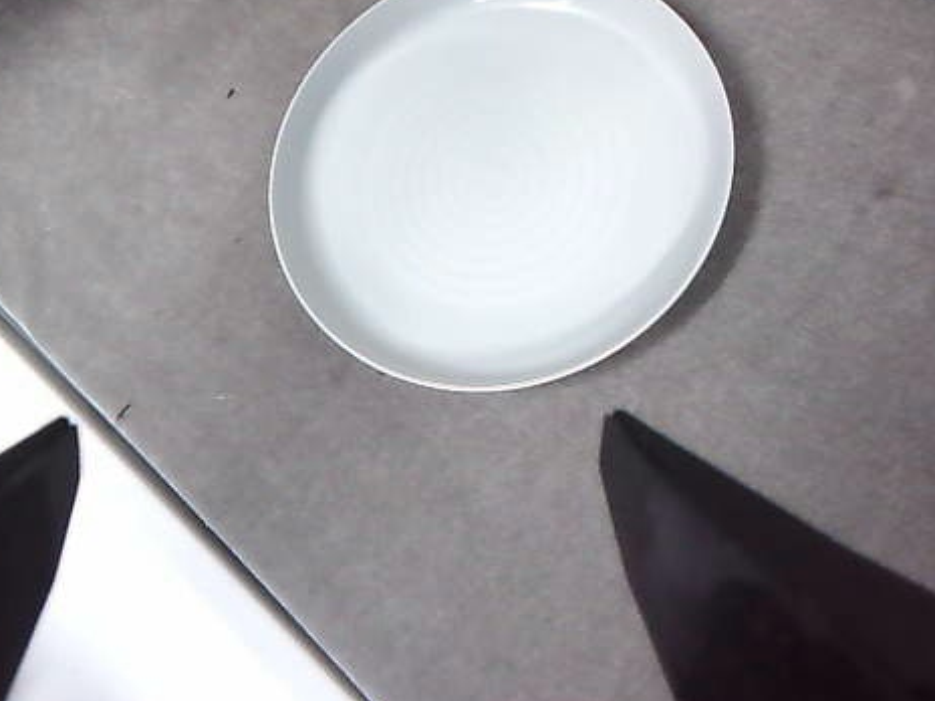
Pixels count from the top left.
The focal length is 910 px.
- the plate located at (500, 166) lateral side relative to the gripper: Right.
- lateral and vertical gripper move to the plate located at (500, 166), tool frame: Right by 66 mm, then down by 41 mm.
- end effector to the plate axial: 253 mm.
